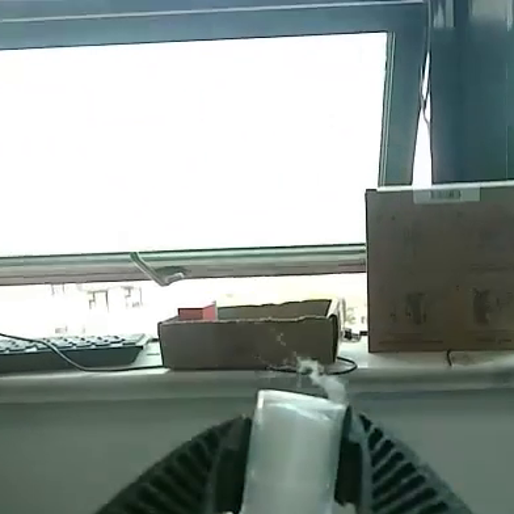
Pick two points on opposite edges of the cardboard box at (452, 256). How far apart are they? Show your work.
Actual span ≈ 17.6 cm
Endpoints: (451, 185), (454, 349)
Span in the image = sqrt((454 - 451)^2 + (349 - 185)^2) = 164 px
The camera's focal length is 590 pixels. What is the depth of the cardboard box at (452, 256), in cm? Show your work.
Distance = focal length * actual span / span in the image = 590 * 17.6 / 164 = 63.3 cm
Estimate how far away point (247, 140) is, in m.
0.905
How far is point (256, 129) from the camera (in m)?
0.888
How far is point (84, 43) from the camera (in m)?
0.798
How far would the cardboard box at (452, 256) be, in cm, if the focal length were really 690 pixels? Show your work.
Distance = focal length * actual span / span in the image = 690 * 17.6 / 164 = 74.0 cm
